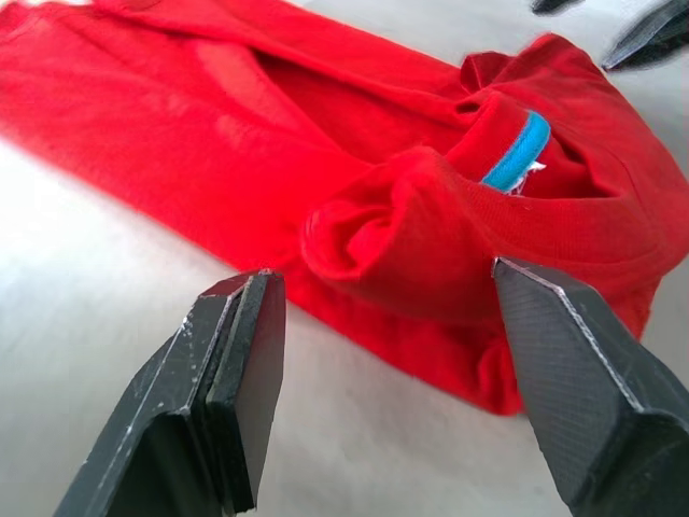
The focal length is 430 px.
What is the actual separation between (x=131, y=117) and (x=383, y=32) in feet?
0.489

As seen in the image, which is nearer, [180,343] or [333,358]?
[180,343]

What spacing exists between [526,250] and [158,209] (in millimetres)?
129

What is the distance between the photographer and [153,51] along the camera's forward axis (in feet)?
0.711

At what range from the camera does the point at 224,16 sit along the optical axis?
223 mm

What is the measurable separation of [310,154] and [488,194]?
0.080m

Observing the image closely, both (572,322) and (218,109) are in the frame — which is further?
(218,109)

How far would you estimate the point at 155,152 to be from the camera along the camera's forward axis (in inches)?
6.94

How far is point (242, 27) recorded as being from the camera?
8.64 inches

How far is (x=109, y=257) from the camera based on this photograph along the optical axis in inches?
5.82

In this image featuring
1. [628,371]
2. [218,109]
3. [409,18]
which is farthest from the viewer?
[409,18]

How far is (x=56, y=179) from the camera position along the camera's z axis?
171mm

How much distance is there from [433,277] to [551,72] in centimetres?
15.4

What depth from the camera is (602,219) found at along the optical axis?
128mm

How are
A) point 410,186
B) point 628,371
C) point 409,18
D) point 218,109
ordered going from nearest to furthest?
point 628,371 → point 410,186 → point 218,109 → point 409,18

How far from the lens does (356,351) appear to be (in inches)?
5.24

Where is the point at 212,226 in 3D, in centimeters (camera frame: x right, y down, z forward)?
(-4.9, -1.1, 15.6)

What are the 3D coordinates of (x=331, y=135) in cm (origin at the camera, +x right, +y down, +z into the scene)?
(-0.7, -5.6, 19.3)

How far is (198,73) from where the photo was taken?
0.208 metres

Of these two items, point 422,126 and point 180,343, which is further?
point 422,126

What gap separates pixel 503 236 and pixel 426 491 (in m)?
0.071

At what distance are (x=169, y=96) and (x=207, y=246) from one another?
3.57 inches

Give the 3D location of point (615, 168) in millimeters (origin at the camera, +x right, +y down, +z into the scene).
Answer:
(101, -33, 157)
